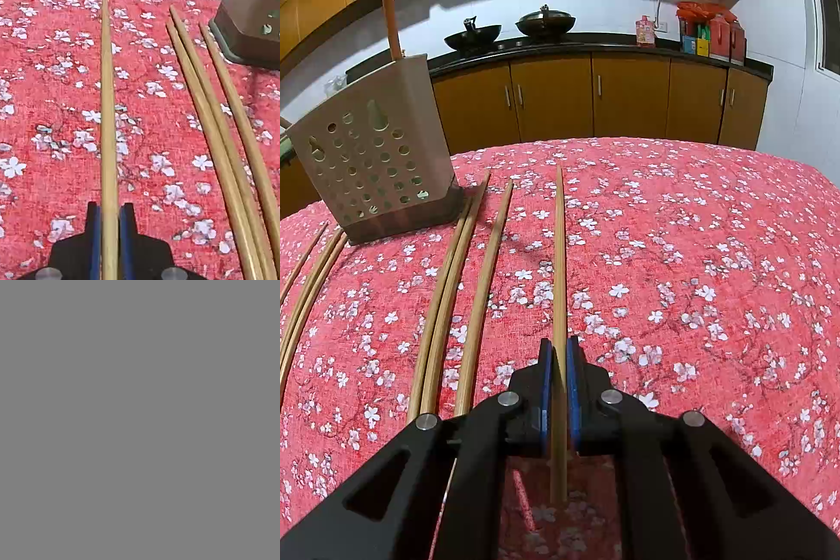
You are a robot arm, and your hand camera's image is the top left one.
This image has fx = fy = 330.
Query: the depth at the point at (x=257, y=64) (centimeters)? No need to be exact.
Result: That's 23 centimeters.
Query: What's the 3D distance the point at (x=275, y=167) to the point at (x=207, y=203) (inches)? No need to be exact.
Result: Approximately 2 inches.
